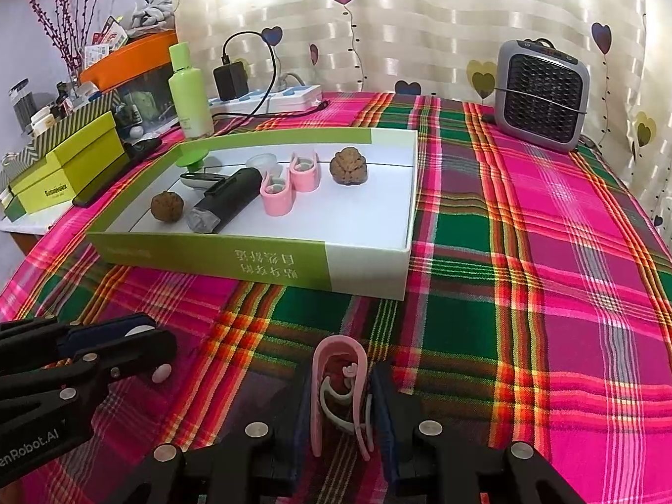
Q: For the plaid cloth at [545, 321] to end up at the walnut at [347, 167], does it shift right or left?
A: left
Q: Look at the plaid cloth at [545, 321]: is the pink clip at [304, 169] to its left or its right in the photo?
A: left
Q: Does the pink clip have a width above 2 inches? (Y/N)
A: N
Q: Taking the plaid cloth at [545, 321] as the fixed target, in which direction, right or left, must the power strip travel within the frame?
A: right
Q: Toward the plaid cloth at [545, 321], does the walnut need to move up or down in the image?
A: down
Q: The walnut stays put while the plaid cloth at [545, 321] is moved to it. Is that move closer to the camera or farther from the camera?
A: farther
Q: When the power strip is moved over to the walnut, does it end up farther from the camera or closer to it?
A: closer
